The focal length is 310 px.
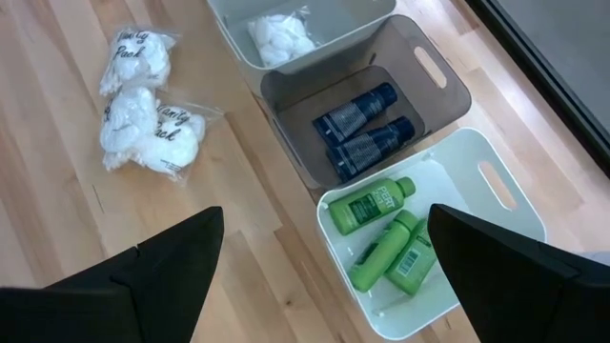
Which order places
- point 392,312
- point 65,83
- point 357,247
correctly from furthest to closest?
1. point 65,83
2. point 357,247
3. point 392,312

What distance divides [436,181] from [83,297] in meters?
0.385

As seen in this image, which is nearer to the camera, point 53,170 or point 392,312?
point 392,312

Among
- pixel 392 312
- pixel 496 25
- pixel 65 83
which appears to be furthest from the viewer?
pixel 496 25

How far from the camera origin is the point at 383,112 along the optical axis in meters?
0.398

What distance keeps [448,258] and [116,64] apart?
39.7cm

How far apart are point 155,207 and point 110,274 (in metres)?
0.311

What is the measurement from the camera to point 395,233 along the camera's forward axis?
0.322 meters

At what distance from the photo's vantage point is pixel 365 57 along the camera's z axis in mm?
404

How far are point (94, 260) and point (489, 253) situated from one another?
1.213 feet

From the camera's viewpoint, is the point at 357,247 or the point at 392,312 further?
the point at 357,247

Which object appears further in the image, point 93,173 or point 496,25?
point 496,25

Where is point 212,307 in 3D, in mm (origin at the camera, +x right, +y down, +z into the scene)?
(-95, 143, 323)

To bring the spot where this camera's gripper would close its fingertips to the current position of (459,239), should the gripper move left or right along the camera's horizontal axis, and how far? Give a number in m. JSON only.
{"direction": "right", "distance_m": 0.038}

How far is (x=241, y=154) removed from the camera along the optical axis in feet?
1.218

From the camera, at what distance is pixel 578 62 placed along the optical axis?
44.9 cm

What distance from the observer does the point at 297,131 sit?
0.385 m

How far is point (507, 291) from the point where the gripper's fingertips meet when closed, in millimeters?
53

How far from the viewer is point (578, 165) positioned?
1.335ft

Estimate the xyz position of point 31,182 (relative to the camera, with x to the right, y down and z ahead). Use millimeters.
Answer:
(-301, 14, 341)

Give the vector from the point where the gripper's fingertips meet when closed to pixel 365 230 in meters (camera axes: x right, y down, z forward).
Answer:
(0.059, 0.049, 0.241)

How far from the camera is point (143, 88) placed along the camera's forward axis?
1.061 feet

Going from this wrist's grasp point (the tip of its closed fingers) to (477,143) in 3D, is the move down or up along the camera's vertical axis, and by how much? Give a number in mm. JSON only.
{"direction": "up", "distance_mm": 46}

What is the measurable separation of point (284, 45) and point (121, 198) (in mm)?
265

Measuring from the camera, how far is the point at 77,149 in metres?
0.356

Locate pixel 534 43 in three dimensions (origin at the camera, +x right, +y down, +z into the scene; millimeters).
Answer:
(331, -182, 441)

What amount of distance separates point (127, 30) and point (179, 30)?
64mm
